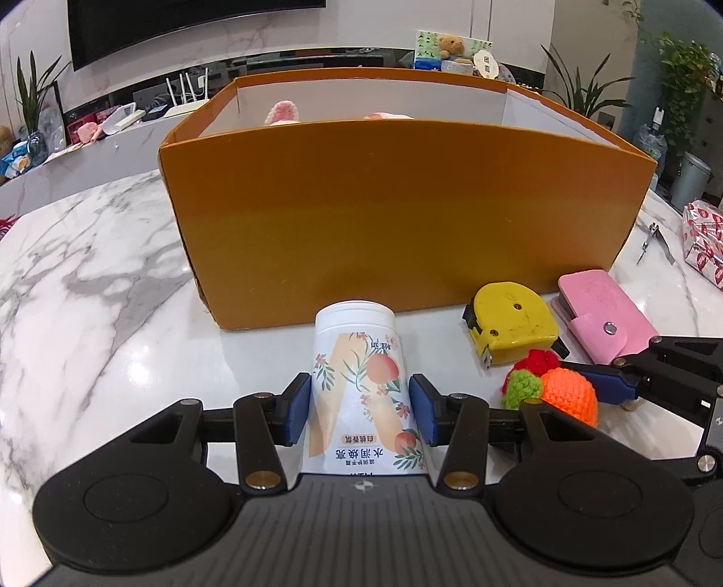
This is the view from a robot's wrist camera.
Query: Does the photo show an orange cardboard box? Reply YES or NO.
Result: YES.
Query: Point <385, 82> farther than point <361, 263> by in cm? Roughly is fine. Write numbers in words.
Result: Eleven centimetres.
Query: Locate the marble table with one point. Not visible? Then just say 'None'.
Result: <91, 271>
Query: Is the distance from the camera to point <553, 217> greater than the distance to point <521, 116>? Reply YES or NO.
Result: NO.
